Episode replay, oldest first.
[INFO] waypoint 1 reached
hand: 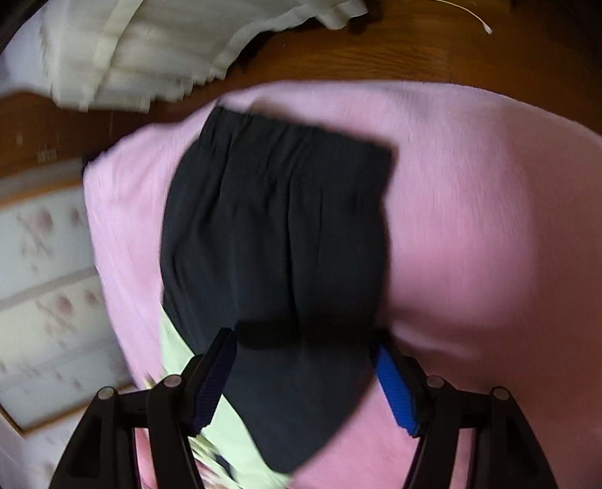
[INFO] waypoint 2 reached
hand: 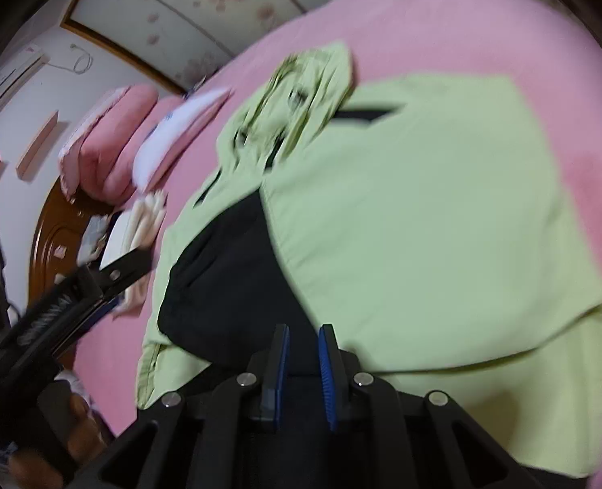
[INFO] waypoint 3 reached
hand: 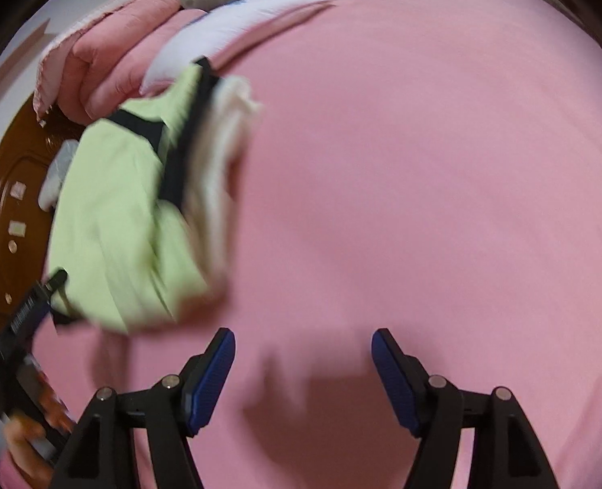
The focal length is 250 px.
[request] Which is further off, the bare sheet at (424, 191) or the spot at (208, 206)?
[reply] the spot at (208, 206)
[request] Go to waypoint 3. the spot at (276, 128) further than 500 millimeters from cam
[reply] no
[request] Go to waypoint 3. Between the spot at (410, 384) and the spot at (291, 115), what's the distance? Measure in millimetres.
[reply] about 244 millimeters
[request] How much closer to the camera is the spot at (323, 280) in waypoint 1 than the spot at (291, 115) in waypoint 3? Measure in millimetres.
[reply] 120 millimeters
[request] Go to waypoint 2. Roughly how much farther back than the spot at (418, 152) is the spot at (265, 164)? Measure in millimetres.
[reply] about 127 millimeters
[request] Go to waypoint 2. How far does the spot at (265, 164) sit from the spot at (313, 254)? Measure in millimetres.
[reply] about 163 millimeters
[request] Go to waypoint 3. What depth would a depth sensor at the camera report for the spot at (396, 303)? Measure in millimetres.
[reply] about 132 millimeters
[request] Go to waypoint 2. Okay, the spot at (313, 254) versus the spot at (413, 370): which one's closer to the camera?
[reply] the spot at (413, 370)
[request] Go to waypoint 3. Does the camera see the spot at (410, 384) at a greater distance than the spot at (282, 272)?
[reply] no
